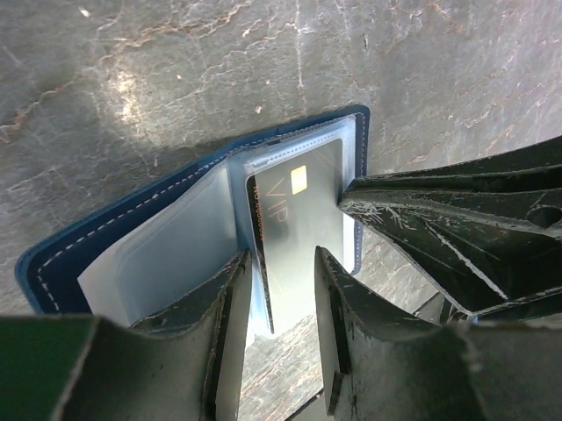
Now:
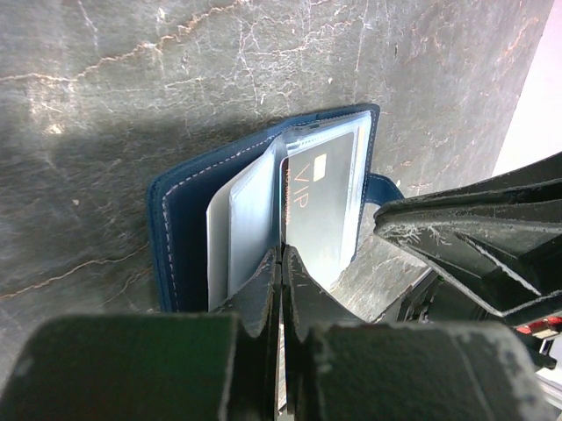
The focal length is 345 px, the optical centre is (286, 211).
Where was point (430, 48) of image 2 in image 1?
[431, 20]
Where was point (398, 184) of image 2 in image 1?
hidden
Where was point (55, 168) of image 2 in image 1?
out of view
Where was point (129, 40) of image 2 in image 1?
out of view
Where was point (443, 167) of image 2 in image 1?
[485, 146]
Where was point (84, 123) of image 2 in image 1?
out of view
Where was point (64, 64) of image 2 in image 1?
out of view
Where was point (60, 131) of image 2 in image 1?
out of view
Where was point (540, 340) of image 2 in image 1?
out of view
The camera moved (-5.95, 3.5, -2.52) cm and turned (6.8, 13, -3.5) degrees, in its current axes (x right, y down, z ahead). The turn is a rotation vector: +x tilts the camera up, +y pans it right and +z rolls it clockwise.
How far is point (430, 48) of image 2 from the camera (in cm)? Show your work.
Same point in image 1: (431, 20)
Lens distortion: small
Without the rotation = (431, 20) rotated by (-6.8, -13, 3.5) degrees = (349, 87)
Shift in x = 349 - 430 = -81 px
Pixels from centre = 349 - 286 = 63 px
Depth = (focal length · move right - pixels from centre · move ahead) / shift = (345 · (-5.95) - 63 · (-2.52)) / (-81) = (-2052.75 - (-158.76)) / (-81) = -1893.99 / (-81) = 23.4 cm
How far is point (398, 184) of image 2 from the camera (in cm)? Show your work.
Same point in image 1: hidden, so can't triangulate
Estimated depth ≈ 27.0 cm
